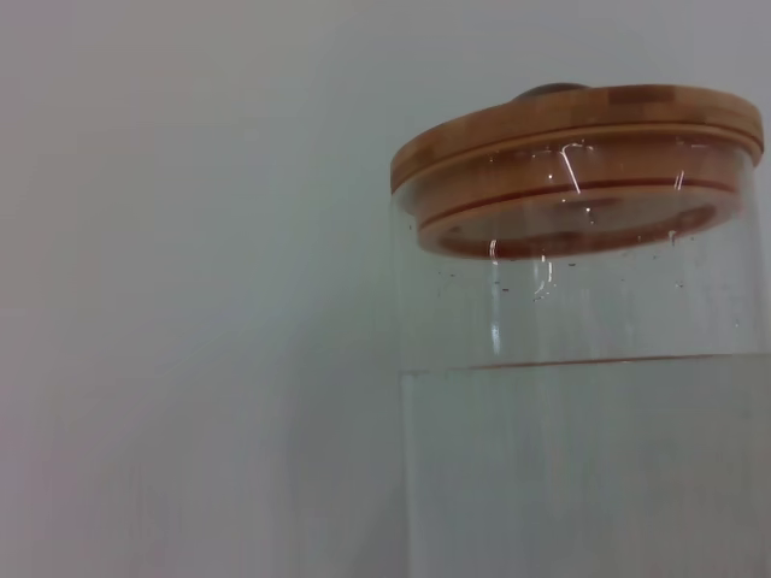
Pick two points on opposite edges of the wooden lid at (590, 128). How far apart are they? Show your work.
Real size ≈ 12.3 cm
Edge pixels: (407, 143), (759, 116)
Size in pixels = √((759 − 407)² + (143 − 116)²) = 353 px
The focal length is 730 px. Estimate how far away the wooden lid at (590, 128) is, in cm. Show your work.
Distance = focal length × real size / size in pixels = 730 × 12.3 / 353 = 25.4 cm
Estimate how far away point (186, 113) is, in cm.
39.1
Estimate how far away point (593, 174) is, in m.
0.242
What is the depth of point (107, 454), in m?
0.358
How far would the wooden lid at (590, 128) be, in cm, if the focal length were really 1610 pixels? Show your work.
Distance = focal length × real size / size in pixels = 1610 × 12.3 / 353 = 56.1 cm
